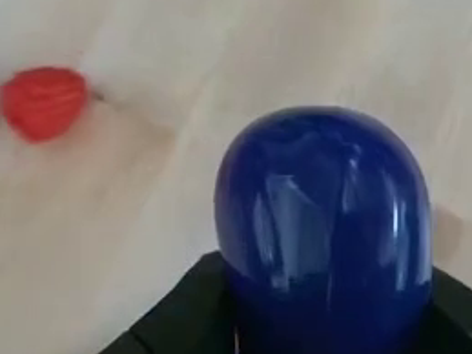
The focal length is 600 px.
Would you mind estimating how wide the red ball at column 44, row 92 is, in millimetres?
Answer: 24 mm wide.
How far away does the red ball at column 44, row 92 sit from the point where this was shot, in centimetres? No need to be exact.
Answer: Roughly 18 cm.
